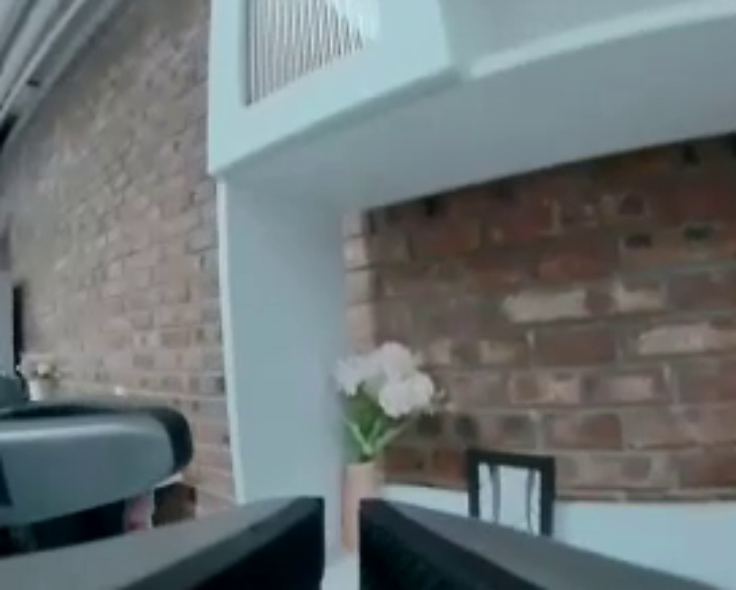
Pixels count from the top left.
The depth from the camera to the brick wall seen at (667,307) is 19.0 in.
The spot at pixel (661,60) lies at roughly 10.6 in from the camera.
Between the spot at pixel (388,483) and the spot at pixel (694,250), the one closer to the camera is the spot at pixel (694,250).
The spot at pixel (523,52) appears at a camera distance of 11.2 in.
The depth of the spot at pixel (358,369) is 21.4 in.
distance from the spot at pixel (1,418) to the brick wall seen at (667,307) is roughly 25.8 in
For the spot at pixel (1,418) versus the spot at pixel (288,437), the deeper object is the spot at pixel (288,437).
